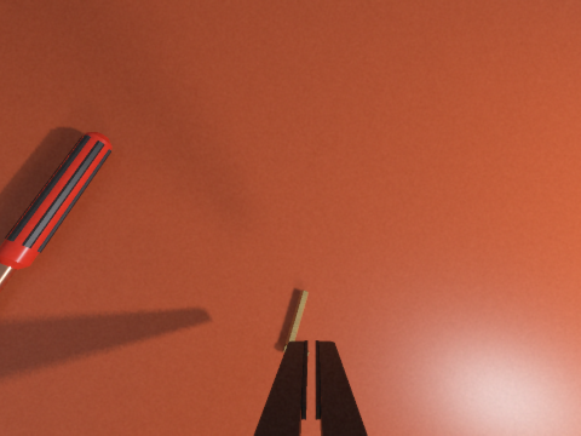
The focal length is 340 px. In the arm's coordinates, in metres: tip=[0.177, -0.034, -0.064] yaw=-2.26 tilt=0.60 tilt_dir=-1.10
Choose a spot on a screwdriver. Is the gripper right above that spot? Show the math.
Screwdriver: at (33, 230)
Where the gripper would land, going straight down: (294, 341)
Error right in the image ≈ -0.123 m
Error up in the image ≈ 0.047 m
Image right, in the arm's axes = (cos(yaw), sin(yaw)) = (cos(-2.26), sin(-2.26)) = (-0.636, -0.772)
Image up, in the arm's axes = (-sin(yaw), cos(yaw)) = (0.772, -0.636)
Move = error right × image right + error up × image up = -0.123 × (-0.636, -0.772) + 0.047 × (0.772, -0.636) = (0.115, 0.065) m
Target = tip + move = (0.177, -0.034) + (0.115, 0.065) = (0.292, 0.031) m
Distance to move = √(0.115² + 0.065²) = 0.132 m
Lined up (within 0.02 m)? 0.132 ≥ 0.02, so no
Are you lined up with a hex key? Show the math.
Hex key: at (297, 319)
Where the gripper would land, going straight down: (294, 341)
Error right in the image ≈ 0.001 m
Error up in the image ≈ 0.011 m
Image right, in the arm's axes = (cos(yaw), sin(yaw)) = (cos(-2.26), sin(-2.26)) = (-0.636, -0.772)
Image up, in the arm's axes = (-sin(yaw), cos(yaw)) = (0.772, -0.636)
Move = error right × image right + error up × image up = 0.001 × (-0.636, -0.772) + 0.011 × (0.772, -0.636) = (0.008, -0.008) m
Target = tip + move = (0.177, -0.034) + (0.008, -0.008) = (0.185, -0.042) m
Distance to move = √(0.008² + (-0.008)²) = 0.011 m
Lined up (within 0.02 m)? 0.011 < 0.02, so yes
